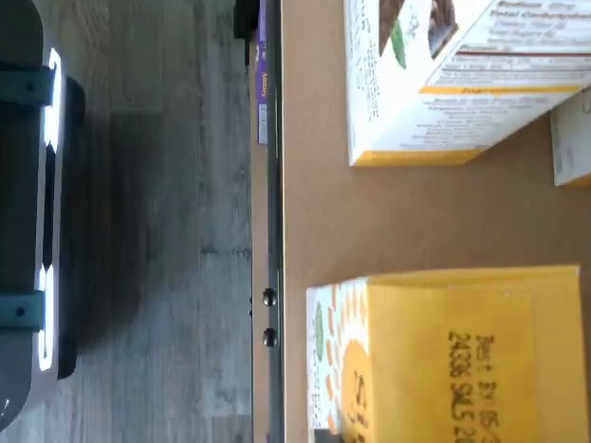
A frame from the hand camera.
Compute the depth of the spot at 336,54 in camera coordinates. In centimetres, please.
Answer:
Estimated at 25.7 cm.
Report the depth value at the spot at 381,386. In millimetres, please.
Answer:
108 mm, roughly.
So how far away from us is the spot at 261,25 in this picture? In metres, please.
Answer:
0.732 m from the camera.
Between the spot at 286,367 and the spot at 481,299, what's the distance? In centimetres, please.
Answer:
Estimated: 14.1 cm.
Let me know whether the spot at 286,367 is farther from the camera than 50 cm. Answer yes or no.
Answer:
no
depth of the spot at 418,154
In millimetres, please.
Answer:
Roughly 231 mm from the viewpoint.
